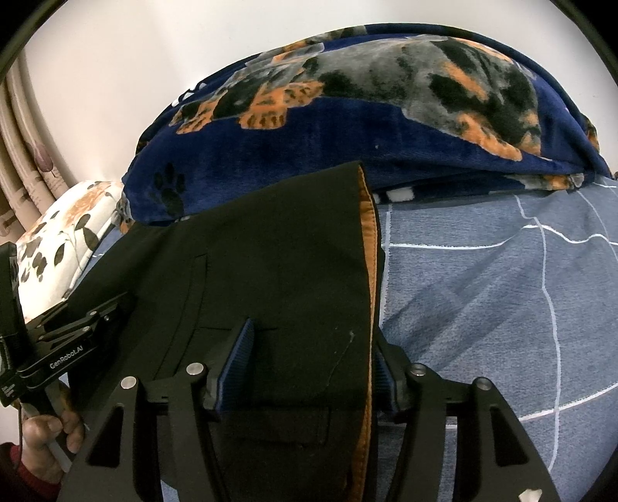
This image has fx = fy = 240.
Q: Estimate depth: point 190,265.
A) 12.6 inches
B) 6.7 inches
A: B
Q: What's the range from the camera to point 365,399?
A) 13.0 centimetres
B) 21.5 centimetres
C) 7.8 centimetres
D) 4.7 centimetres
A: C
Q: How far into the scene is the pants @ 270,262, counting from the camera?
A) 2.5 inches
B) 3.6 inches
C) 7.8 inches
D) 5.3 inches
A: D
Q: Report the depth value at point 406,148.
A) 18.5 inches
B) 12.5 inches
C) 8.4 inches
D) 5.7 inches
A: D
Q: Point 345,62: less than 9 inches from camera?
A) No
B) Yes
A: B
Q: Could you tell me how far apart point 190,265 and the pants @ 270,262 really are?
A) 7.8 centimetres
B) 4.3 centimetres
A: A
